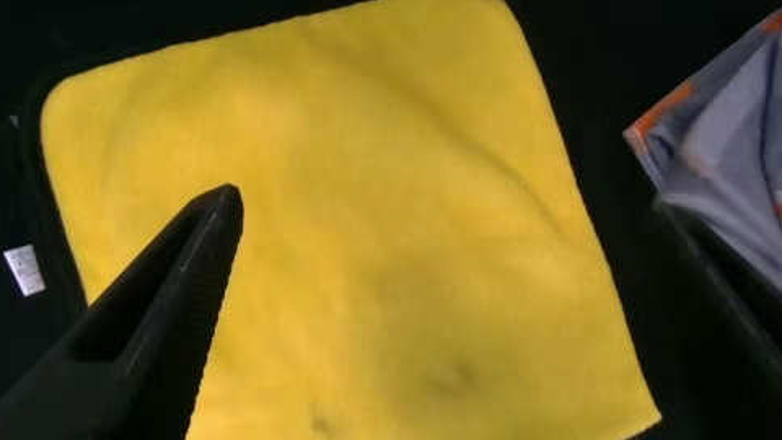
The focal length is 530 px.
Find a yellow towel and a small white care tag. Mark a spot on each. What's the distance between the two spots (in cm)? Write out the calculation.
Yellow towel: at (352, 251), depth ≈ 27.7 cm
Small white care tag: at (23, 266), depth ≈ 26.5 cm
Offset across the image ≈ 16.7 cm
Depth offset = 27.7 − 26.5 = 1.2 cm
Total distance = √(offset across the image² + depth offset²) = √(16.7² + 1.2²) = 16.7 cm
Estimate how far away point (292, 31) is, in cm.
27.2
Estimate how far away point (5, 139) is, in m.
0.270
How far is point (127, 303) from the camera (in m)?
0.085
